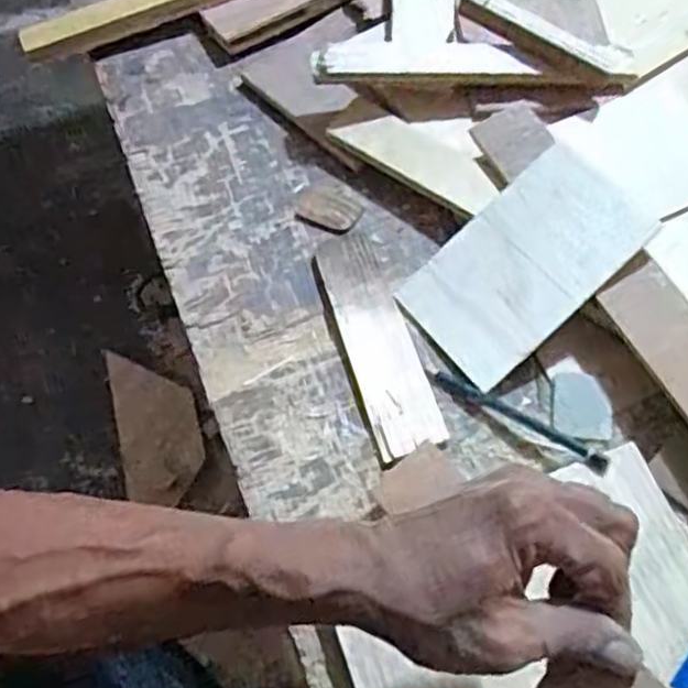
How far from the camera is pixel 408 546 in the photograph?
0.31 metres

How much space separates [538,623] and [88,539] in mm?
185

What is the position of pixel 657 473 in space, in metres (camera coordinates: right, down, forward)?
(0.201, 0.083, 0.481)

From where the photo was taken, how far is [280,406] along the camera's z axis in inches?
20.25

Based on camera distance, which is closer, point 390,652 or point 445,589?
point 445,589

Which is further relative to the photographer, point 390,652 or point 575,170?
point 575,170

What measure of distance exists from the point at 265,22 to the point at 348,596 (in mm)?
524

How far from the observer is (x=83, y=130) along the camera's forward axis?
6.062 feet

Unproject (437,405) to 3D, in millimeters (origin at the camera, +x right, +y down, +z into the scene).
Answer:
(63, 41, 512)

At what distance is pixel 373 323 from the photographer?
53.3 centimetres

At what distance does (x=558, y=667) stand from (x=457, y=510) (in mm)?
82

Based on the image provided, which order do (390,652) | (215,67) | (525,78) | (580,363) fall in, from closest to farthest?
(390,652)
(580,363)
(525,78)
(215,67)

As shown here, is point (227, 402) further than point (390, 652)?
Yes

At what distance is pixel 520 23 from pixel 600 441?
1.075ft

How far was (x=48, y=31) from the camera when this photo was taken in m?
0.64

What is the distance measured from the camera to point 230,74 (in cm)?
64.8

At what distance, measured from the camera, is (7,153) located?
1.85 m

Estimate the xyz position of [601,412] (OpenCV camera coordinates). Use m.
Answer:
(0.171, 0.045, 0.499)

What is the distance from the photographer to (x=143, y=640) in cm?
32.7

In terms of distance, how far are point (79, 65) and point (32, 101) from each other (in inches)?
6.10

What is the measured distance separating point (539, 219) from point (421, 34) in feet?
0.65

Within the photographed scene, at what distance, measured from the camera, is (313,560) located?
1.025 feet

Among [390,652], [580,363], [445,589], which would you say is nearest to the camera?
[445,589]
